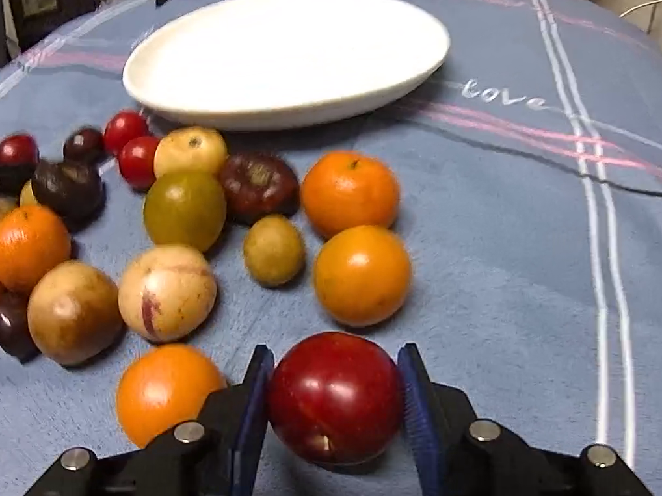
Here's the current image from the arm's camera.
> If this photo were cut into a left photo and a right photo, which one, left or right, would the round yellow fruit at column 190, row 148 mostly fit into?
left
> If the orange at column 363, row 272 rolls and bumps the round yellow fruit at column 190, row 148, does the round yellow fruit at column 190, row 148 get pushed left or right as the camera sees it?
left
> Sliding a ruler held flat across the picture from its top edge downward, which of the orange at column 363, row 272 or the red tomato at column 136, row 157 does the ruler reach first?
the red tomato
